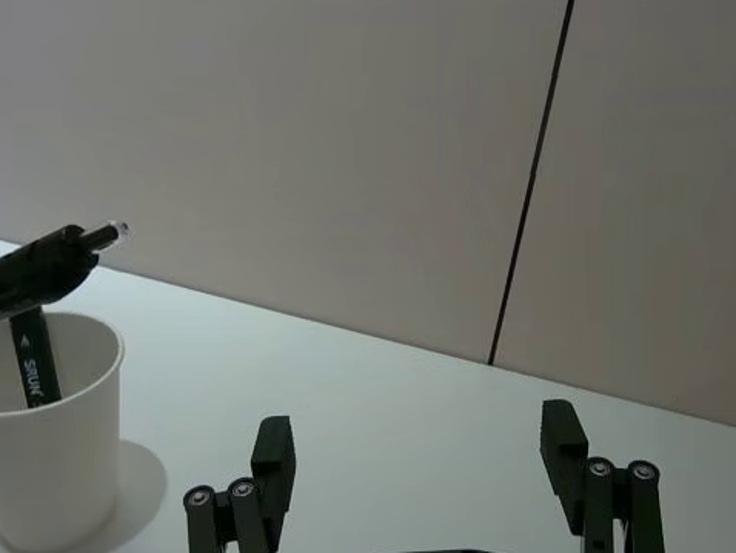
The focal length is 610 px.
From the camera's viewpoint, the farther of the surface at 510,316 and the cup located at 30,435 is the surface at 510,316.
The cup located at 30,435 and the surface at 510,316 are 35 centimeters apart.
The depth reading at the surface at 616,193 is 43 centimeters.
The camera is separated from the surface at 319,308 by 57 centimeters.
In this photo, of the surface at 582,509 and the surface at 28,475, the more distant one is the surface at 28,475.
